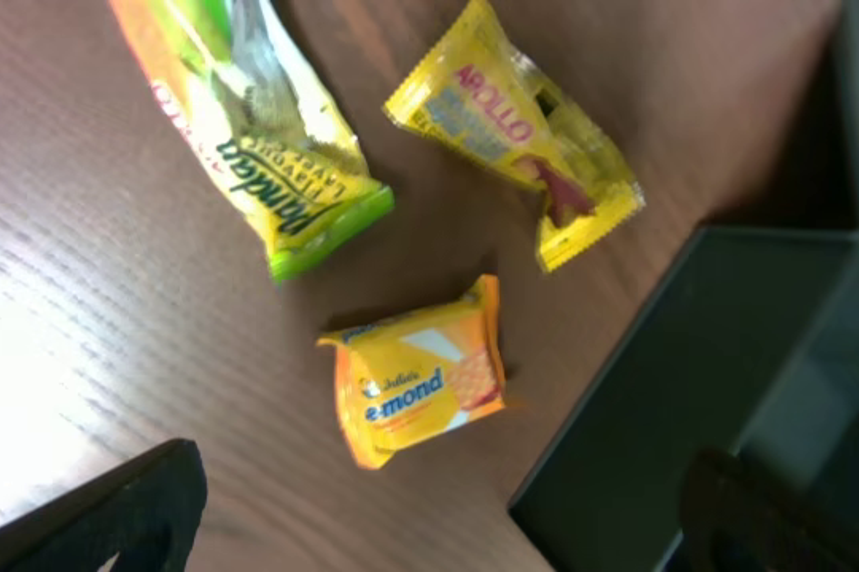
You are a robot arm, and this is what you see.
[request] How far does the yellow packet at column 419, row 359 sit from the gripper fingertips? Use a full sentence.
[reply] The yellow packet at column 419, row 359 is located 0.105 meters from the end effector's fingertips.
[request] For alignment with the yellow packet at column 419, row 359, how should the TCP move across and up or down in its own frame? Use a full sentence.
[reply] Move the gripper 0.007 meters to the left and 0.041 meters down.
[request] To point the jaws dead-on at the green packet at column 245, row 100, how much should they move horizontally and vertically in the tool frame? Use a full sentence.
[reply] The gripper should go 0.060 meters to the left and 0.054 meters up.
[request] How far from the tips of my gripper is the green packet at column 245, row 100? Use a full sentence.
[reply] From the fingertips, the distance to the green packet at column 245, row 100 comes to 0.127 meters.
